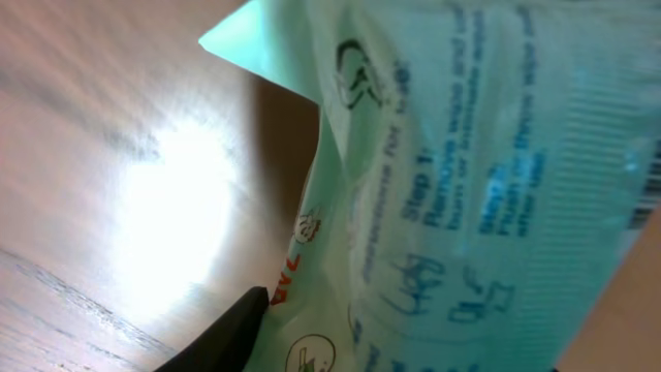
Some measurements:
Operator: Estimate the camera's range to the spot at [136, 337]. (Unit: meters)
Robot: ~0.139 meters
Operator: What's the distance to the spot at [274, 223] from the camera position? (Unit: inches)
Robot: ~4.9 inches
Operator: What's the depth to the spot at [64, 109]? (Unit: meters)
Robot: ~0.101 meters
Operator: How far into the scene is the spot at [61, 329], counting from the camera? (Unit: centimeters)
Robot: ~13.3 centimeters
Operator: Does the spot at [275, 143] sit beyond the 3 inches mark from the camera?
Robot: yes
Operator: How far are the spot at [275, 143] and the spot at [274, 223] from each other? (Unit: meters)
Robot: ~0.031 meters
